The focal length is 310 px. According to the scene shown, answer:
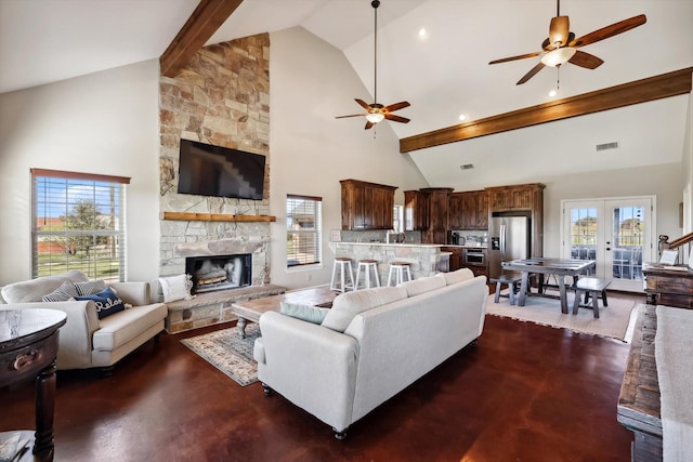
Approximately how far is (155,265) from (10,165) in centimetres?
188

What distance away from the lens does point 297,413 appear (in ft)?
7.64

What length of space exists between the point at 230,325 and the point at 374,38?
606cm

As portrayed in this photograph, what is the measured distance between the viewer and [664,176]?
20.5 feet

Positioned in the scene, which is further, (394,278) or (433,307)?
(394,278)

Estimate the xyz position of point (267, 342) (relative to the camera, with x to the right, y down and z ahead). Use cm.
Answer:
(-61, 87, 241)

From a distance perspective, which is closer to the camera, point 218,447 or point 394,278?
point 218,447

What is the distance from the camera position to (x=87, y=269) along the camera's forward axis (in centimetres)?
397

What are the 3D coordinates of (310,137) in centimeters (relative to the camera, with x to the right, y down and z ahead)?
(-75, -193, 638)

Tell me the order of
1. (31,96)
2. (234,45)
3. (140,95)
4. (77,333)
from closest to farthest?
(77,333) → (31,96) → (140,95) → (234,45)

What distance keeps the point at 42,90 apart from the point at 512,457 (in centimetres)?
569

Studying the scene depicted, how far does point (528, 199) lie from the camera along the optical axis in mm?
7520

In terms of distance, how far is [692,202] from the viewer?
4.30 m

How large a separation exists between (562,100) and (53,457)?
26.9 ft

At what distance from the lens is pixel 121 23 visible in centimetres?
321

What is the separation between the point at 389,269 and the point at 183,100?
4364mm

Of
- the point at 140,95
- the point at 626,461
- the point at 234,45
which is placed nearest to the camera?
the point at 626,461

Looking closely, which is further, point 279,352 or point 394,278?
point 394,278

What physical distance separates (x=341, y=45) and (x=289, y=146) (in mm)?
2773

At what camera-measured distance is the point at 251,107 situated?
215 inches

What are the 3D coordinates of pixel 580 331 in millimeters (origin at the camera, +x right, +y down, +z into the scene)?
(3108, 1335, 4090)

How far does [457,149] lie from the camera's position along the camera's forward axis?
8000mm

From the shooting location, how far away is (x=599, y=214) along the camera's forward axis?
23.0 ft
